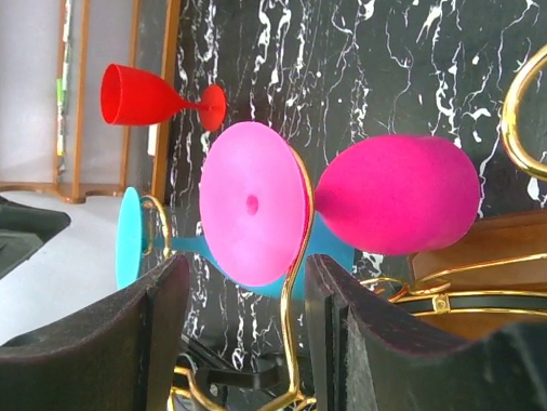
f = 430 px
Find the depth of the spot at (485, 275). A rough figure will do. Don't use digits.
Three hundred sixty-one millimetres.
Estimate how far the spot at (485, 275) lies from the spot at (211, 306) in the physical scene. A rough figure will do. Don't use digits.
Four hundred seventy millimetres.
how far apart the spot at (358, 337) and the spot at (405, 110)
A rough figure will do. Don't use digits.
Three hundred ninety-seven millimetres.
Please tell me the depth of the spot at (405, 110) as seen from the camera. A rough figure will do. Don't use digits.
Four hundred thirty-three millimetres.
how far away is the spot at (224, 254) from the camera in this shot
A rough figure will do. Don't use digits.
Two hundred nine millimetres.
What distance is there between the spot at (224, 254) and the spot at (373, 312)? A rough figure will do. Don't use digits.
One hundred twenty-eight millimetres.
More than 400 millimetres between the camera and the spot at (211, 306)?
Yes.
